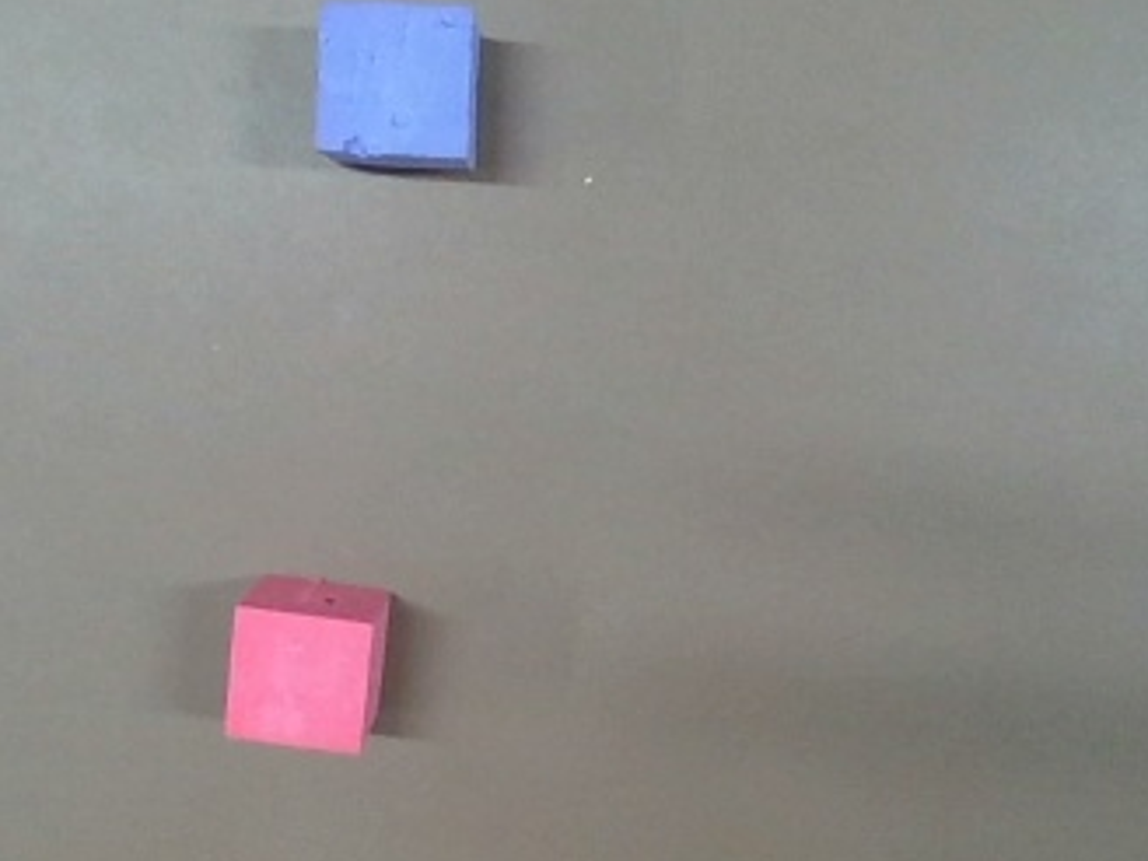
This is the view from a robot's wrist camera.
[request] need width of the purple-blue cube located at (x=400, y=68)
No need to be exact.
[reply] Width-wise, the purple-blue cube located at (x=400, y=68) comes in at 6 cm.
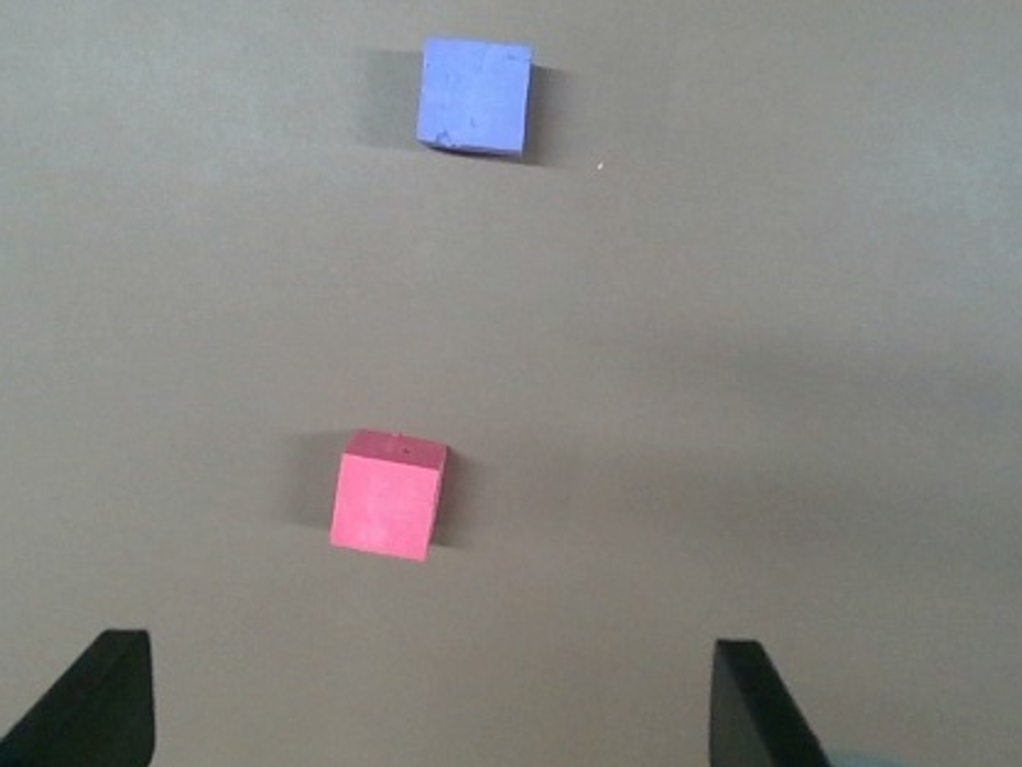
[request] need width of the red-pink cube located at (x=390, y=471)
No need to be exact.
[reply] Width-wise, the red-pink cube located at (x=390, y=471) comes in at 6 cm.
